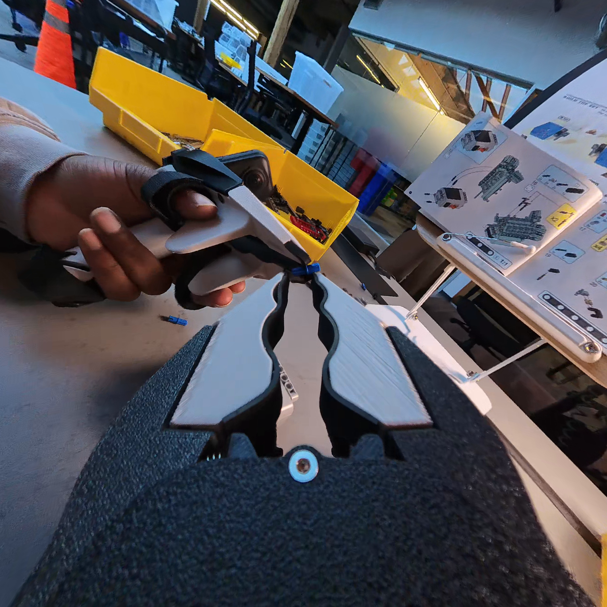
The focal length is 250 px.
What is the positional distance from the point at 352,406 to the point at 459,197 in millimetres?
376

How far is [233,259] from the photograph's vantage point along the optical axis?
17.5 centimetres

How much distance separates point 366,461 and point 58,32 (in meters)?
2.852

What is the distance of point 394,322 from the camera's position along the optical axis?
1.490 ft

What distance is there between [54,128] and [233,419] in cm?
50.5

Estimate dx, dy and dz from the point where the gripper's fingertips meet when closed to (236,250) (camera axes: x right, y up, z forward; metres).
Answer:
(-0.047, 0.023, 0.026)

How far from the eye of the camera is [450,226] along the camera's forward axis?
13.59 inches

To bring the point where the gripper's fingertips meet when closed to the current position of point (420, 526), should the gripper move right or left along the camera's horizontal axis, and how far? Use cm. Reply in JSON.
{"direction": "right", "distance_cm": 2.0}

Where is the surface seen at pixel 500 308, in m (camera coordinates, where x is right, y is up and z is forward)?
(1.539, -0.041, 1.986)

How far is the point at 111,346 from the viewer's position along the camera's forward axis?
0.182 m

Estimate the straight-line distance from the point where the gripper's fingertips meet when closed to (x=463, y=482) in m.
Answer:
0.117

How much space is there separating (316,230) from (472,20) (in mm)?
4923

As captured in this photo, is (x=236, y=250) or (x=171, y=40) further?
(x=171, y=40)

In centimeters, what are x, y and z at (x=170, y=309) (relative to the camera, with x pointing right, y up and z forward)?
(-12.1, -0.6, 23.2)

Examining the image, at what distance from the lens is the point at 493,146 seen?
32.1 centimetres

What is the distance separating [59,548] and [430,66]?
5.894 meters

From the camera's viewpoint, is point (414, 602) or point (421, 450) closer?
point (414, 602)

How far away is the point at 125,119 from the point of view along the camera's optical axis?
39.6cm

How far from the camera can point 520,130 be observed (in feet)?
1.155

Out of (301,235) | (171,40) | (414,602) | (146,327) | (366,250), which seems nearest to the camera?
(414,602)

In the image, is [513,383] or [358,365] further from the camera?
[513,383]

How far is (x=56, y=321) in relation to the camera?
17.5 cm

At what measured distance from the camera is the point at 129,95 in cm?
44.1

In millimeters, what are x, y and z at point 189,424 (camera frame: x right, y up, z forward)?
(-28, -30, 64)

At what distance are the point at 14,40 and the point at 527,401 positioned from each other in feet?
17.458

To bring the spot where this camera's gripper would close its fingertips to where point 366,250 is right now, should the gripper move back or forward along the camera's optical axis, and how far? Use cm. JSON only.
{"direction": "forward", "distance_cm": 52.7}

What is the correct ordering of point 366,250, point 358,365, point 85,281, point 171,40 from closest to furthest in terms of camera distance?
point 358,365 < point 85,281 < point 366,250 < point 171,40
